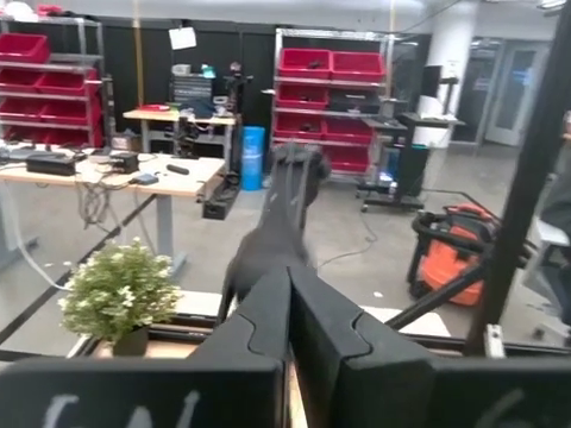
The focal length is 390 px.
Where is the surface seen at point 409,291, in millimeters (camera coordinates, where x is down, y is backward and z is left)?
(542, -2739, -854)

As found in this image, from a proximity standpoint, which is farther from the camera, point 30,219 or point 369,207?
point 369,207

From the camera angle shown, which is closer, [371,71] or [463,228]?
[463,228]

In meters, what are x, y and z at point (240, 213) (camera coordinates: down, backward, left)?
(-0.005, -3.900, 0.461)

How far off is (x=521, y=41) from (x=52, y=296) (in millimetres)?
5527

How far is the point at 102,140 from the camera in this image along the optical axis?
4772mm

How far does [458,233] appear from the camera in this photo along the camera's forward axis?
250.9 cm

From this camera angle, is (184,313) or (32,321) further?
(32,321)

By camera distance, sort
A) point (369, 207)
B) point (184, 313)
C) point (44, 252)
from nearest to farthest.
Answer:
point (184, 313) < point (44, 252) < point (369, 207)

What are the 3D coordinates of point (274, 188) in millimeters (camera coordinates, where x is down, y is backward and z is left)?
(-29, -442, 14)

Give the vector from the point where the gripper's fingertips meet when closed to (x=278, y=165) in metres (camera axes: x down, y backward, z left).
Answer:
(-0.079, -0.363, 0.010)

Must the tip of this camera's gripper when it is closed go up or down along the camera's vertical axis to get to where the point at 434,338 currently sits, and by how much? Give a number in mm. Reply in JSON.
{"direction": "down", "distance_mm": 240}

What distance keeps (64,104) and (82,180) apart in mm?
3366

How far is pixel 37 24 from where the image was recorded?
4458 millimetres

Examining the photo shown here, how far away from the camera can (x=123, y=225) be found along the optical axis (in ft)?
10.38

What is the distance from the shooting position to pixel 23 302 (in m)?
2.17

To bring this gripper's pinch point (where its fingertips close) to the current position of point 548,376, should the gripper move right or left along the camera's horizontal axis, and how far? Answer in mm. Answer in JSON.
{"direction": "right", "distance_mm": 23}

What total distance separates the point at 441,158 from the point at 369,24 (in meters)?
1.90

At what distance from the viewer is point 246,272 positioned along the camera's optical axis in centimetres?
33.9

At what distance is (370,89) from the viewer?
4.63 metres

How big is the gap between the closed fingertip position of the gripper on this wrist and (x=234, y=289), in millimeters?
243

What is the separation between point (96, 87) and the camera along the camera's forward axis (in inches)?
178.93

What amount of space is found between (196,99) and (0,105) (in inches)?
96.30

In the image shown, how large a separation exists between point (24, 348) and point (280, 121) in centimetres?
371.3

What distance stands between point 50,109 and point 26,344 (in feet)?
12.20

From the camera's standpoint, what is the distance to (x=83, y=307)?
1.926ft

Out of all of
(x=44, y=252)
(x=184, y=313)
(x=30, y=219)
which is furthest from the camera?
(x=30, y=219)
